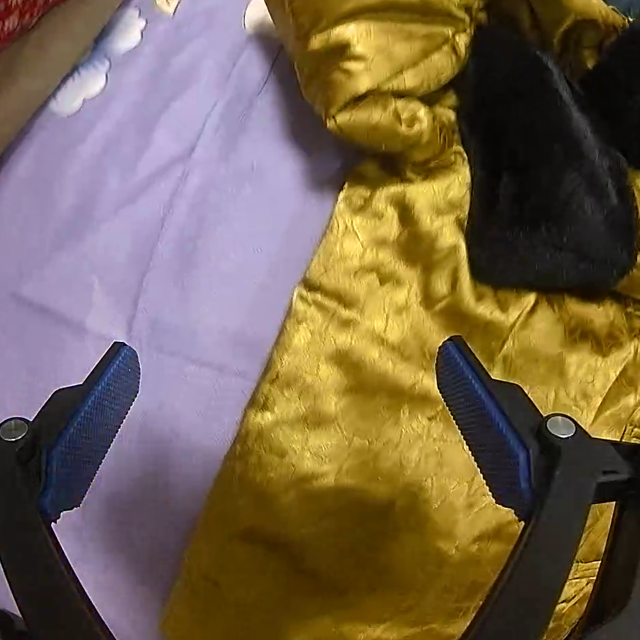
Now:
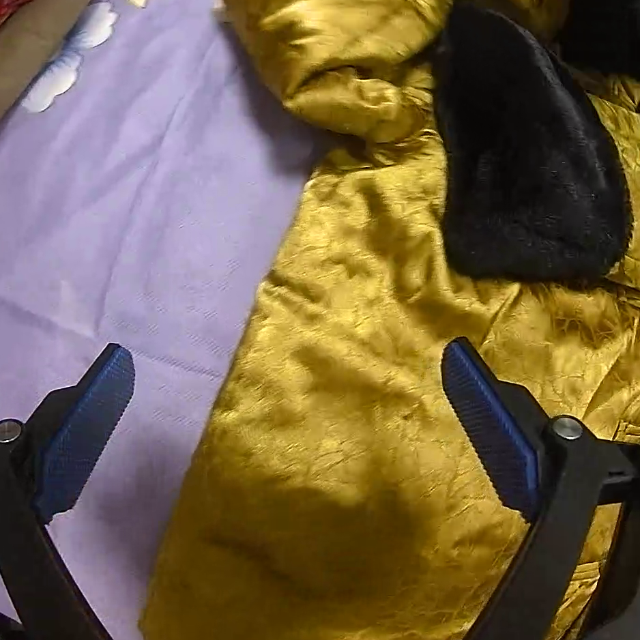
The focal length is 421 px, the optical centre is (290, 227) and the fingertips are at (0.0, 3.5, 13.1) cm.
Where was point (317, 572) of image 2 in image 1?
[343, 569]
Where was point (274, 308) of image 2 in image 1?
[309, 313]
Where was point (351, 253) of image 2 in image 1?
[382, 263]
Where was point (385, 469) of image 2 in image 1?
[410, 468]
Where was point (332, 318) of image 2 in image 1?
[365, 324]
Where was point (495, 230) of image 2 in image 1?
[515, 244]
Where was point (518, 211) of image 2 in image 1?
[536, 226]
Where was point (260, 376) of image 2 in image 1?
[296, 379]
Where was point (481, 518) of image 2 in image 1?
[497, 515]
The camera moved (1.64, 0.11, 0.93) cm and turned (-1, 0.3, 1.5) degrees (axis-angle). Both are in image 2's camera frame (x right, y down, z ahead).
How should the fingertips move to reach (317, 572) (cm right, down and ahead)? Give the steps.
Same point in image 1: (343, 569)
Lens distortion: too large to triangulate
Estimated depth ≈ 13.9 cm
Right of the camera ≈ 1.2 cm
Down from the camera ≈ 15.3 cm
Offset = (right, down, depth) - fingertips = (1.2, 15.3, 13.9) - (0.0, 3.5, 13.1) = (1.2, 11.8, 0.8) cm
Between the fingers? no
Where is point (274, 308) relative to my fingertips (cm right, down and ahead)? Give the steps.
Same point in image 1: (309, 313)
Lens distortion: small
Without the rotation = (309, 313) rotated by (1, -0.3, -1.5) degrees = (309, 305)
Parallax in x = 309 - 274 = 35 px
Pixels from centre = 309 - 290 = 19 px
Depth = (focal length · move right - pixels from centre · move ahead) / parallax = (421 · 1.64 - 19 · 0.93) / 35 = (690.44 - 17.67) / 35 = 672.77 / 35 = 19.2 cm
Right of the camera = (x - centre x) · depth / focal length = (274 - 290) · 19.2 / 421 = -0.7 cm
Down from the camera = (y - centre y) · depth / focal length = (308 - 227) · 19.2 / 421 = 3.7 cm
Offset = (right, down, depth) - fingertips = (-0.7, 3.7, 19.2) - (0.0, 3.5, 13.1) = (-0.7, 0.2, 6.1) cm
Between the fingers? no
